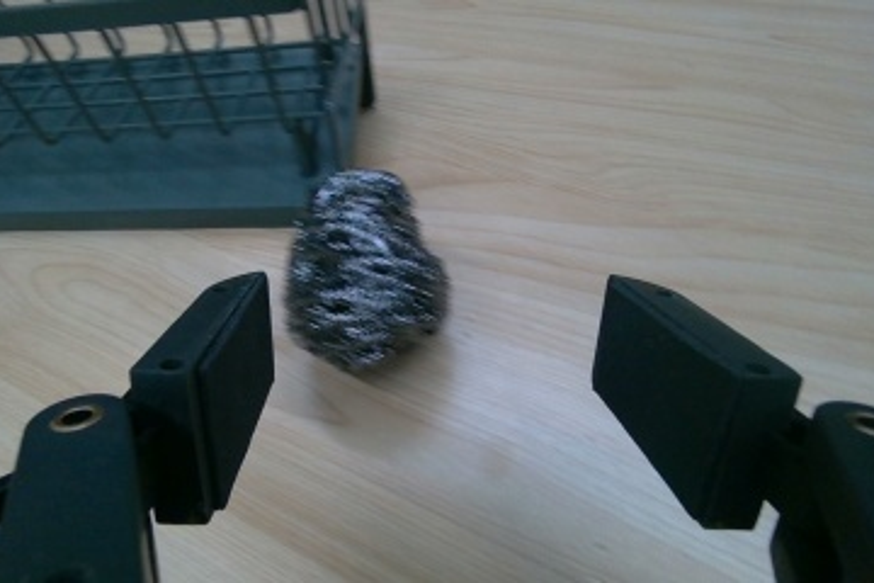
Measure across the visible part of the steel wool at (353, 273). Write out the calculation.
Physical size ~ 4.8 cm
Opposite edges: (286, 305), (423, 241)
Apparent size = sqrt((423 - 286)**2 + (305 - 241)**2) = 151 px
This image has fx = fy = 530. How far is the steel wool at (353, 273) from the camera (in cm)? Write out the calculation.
Depth = focal length * physical size / apparent size = 530 * 4.8 / 151 = 16.8 cm
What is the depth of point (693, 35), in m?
0.297
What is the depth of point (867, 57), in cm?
26.6
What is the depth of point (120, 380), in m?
0.203
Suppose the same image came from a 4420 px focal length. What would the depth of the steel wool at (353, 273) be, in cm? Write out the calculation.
Depth = focal length * physical size / apparent size = 4420 * 4.8 / 151 = 140.5 cm
